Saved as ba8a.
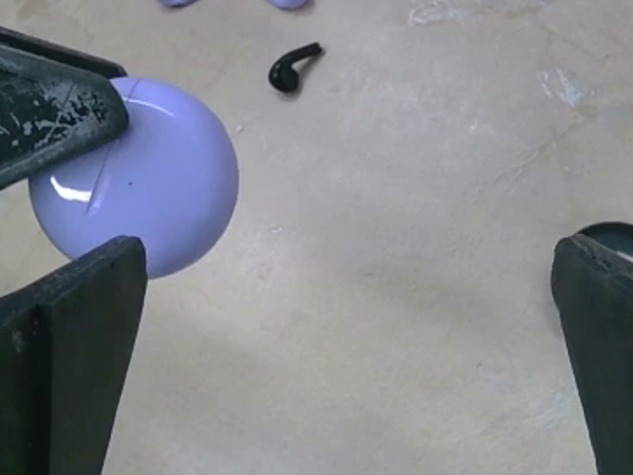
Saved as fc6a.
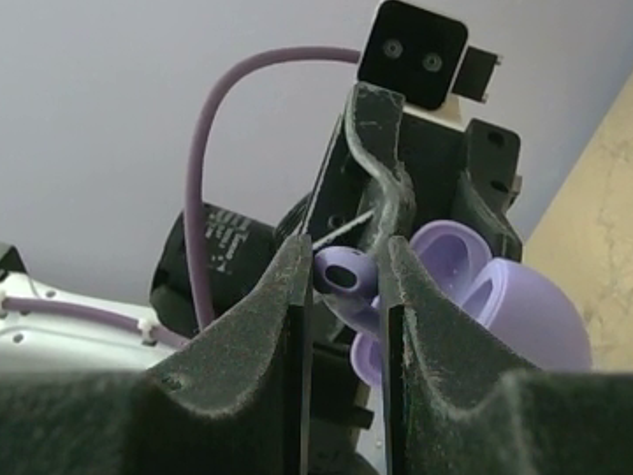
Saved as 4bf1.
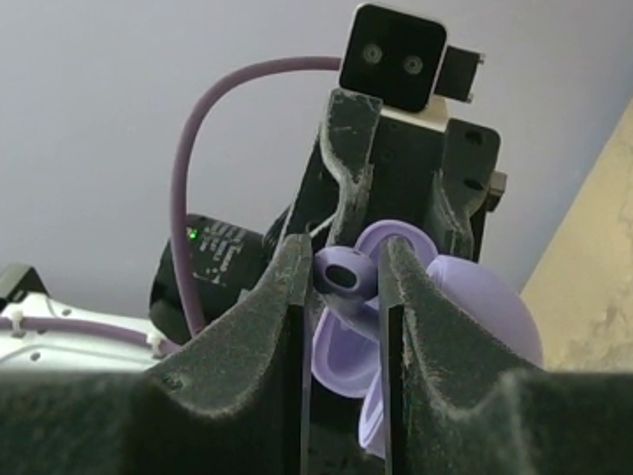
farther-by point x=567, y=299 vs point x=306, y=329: 51 centimeters.
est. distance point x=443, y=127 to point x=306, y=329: 21 centimeters.
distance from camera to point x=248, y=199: 73 centimeters.
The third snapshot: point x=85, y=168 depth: 75 centimeters.
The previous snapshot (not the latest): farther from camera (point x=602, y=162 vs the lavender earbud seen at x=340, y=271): Point x=602, y=162.
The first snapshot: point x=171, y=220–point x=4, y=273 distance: 27 centimeters.
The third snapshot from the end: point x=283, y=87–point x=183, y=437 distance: 18 centimeters.
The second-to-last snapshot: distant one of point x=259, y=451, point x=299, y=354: Point x=299, y=354.
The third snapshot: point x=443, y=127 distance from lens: 29 centimeters.
